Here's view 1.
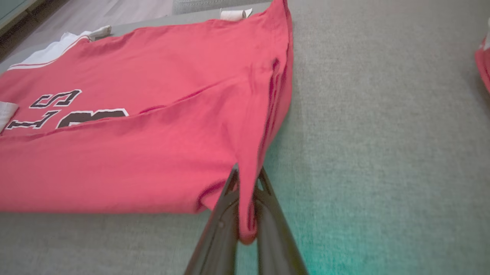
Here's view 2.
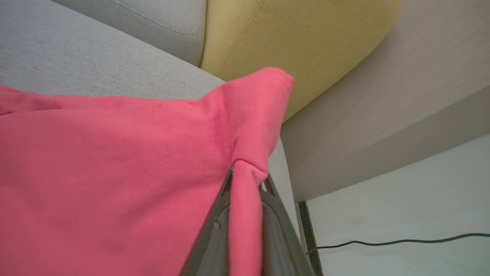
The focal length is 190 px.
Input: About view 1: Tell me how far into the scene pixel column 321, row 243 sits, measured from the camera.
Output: Somewhere near 4.0 in.
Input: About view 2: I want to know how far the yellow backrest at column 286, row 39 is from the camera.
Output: I'd estimate 14.5 in.
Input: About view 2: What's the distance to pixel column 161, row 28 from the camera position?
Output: It's about 15.7 in away.
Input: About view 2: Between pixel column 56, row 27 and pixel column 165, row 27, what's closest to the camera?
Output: It's pixel column 56, row 27.
